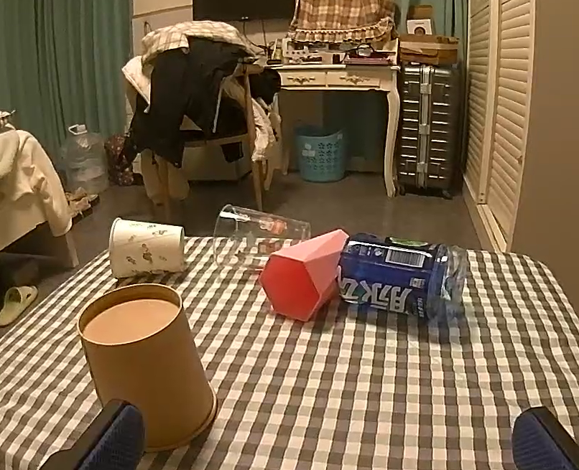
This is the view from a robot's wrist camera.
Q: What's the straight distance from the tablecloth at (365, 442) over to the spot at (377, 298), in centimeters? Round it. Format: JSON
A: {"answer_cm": 15}
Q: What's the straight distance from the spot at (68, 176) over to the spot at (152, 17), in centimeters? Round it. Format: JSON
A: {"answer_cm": 125}
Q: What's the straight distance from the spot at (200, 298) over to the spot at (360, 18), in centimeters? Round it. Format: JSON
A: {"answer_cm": 231}
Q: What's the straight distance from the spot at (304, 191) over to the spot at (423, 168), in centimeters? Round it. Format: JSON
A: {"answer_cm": 67}
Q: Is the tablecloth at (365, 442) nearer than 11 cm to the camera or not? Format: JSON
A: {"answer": false}
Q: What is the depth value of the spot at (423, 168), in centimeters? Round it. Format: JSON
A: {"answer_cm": 227}
